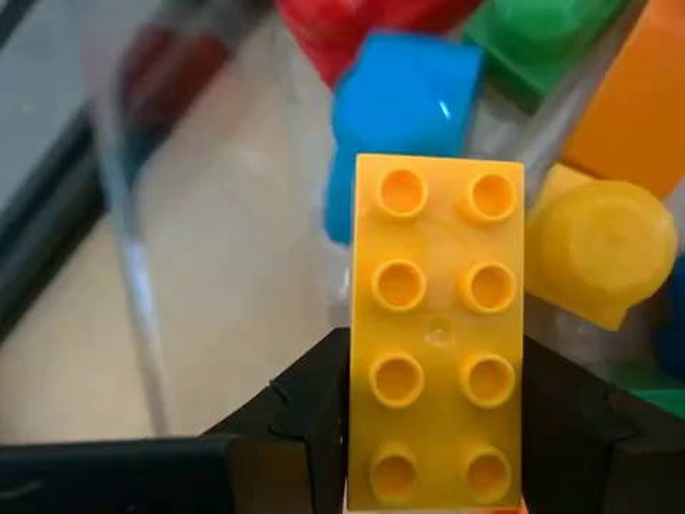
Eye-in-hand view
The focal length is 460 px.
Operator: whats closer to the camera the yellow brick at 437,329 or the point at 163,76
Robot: the yellow brick at 437,329
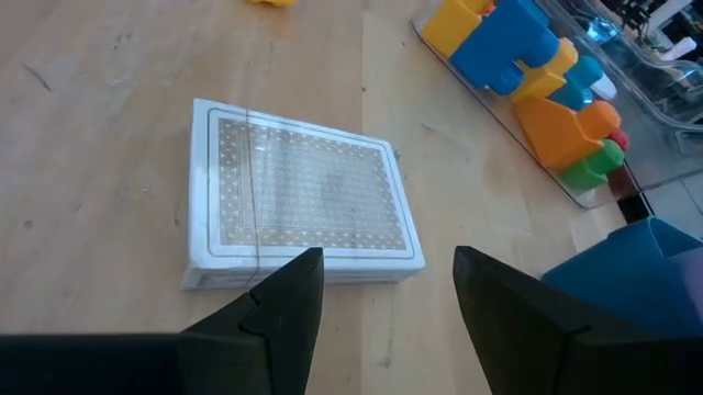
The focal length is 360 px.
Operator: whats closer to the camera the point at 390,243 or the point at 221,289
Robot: the point at 221,289
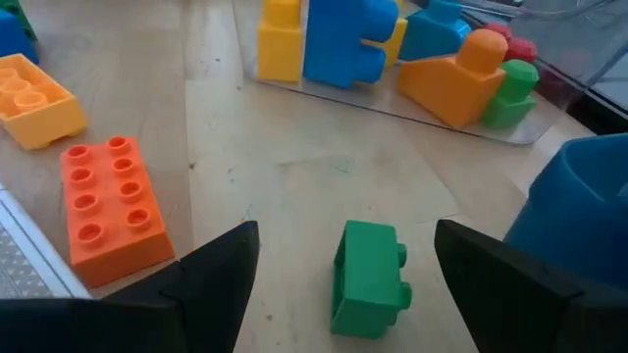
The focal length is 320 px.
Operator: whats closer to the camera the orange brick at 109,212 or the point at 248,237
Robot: the point at 248,237
